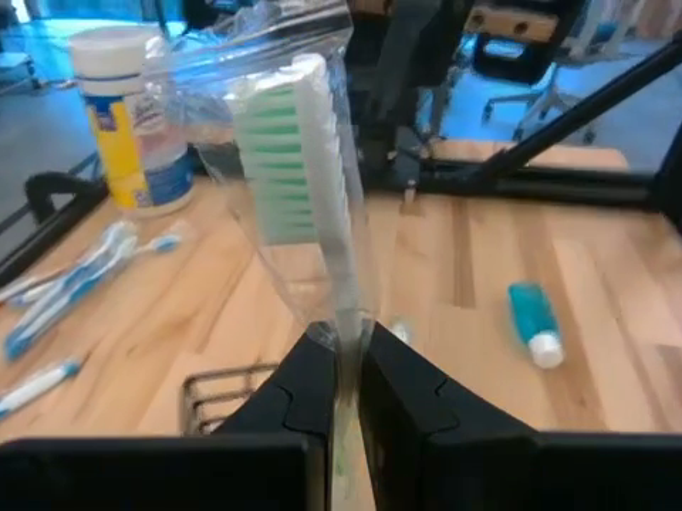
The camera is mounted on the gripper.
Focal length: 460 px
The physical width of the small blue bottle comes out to 3 centimeters.
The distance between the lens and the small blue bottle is 42 centimeters.
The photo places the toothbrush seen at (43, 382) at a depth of 39 centimeters.
